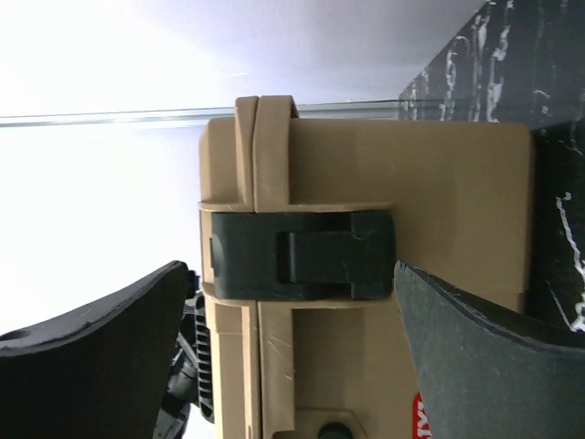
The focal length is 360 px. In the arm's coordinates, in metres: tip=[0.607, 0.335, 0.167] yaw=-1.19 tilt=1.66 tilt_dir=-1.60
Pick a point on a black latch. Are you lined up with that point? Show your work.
Black latch: at (269, 256)
Spot straight below the gripper: right of the picture
Offset right in the picture ~ 0.043 m (measured parallel to the ground, though from here the point appears left of the landing spot)
Offset up in the picture ~ 0.021 m
Picture right, in the arm's axes = (cos(yaw), sin(yaw)) = (cos(-1.19), sin(-1.19)) = (0.372, -0.928)
Picture up, in the arm's axes = (-sin(yaw), cos(yaw)) = (0.928, 0.372)
Move = offset right * picture right + offset up * picture up = 0.043 * (0.372, -0.928) + 0.021 * (0.928, 0.372) = (0.035, -0.032) m
New position = tip + move = (0.607, 0.335) + (0.035, -0.032) = (0.642, 0.303) m
Length of the move = sqrt(0.035**2 + (-0.032)**2) = 0.047 m
Lined up (within 0.02 m)? 0.047 >= 0.02, so no
